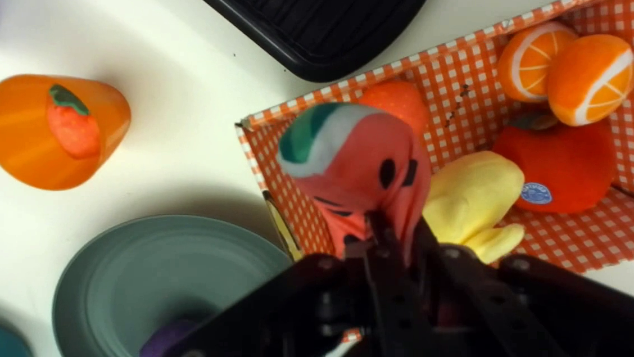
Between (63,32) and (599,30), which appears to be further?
(63,32)

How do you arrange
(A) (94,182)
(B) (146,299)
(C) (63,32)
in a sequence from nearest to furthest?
1. (C) (63,32)
2. (A) (94,182)
3. (B) (146,299)

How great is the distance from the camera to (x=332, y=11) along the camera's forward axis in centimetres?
31.6

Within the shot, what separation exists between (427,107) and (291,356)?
0.891 ft

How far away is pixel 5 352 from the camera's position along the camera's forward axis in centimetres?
39.7

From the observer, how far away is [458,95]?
13.17 inches

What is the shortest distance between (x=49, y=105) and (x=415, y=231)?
0.277 meters

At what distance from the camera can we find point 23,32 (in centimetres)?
32.2

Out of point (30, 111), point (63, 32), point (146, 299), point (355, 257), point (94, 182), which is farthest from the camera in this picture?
point (146, 299)

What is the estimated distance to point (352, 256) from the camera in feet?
0.441

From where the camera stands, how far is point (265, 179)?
259 mm

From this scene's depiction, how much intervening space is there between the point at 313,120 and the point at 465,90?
0.754 feet

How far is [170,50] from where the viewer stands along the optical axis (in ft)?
1.073

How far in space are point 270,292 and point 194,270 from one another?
306mm

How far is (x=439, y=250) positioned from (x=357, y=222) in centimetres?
3.2

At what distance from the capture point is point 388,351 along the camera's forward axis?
0.079 m

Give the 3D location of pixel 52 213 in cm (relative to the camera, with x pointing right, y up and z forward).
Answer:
(-24.0, -3.2, 37.4)

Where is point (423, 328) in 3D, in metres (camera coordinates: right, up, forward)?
(0.023, -0.032, 0.088)

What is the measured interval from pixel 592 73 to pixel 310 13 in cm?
19.4

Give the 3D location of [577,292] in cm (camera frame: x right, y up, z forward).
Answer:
(6.7, -2.9, 10.6)

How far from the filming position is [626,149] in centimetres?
29.7

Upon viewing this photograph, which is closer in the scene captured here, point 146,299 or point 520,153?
point 520,153

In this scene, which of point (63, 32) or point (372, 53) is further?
point (63, 32)
